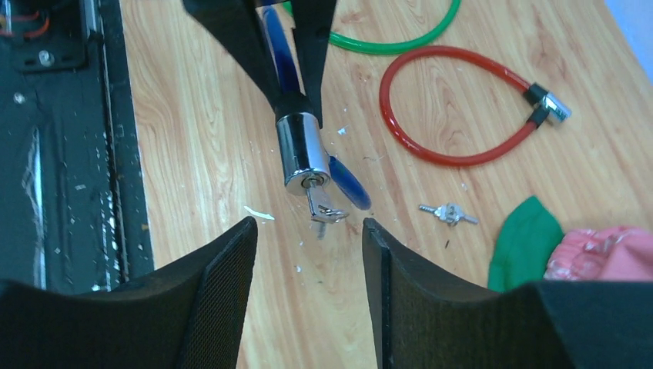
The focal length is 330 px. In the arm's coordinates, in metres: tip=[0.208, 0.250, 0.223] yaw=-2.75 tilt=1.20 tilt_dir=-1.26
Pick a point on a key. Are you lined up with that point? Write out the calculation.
Key: at (319, 204)
Where the gripper would land, going straight down: (281, 264)
Gap right in the image ≈ 0.006 m
Gap up in the image ≈ 0.013 m
Image right, in the arm's axes = (cos(yaw), sin(yaw)) = (cos(-2.75), sin(-2.75)) = (-0.924, -0.382)
Image up, in the arm's axes = (-sin(yaw), cos(yaw)) = (0.382, -0.924)
Move = gap right · image right + gap up · image up = 0.006 · (-0.924, -0.382) + 0.013 · (0.382, -0.924) = (-0.001, -0.014) m
New position = tip + move = (0.208, 0.250) + (-0.001, -0.014) = (0.207, 0.236) m
Distance to move = √((-0.001)² + (-0.014)²) = 0.014 m
Lined up (within 0.02 m)? 0.014 < 0.02, so yes
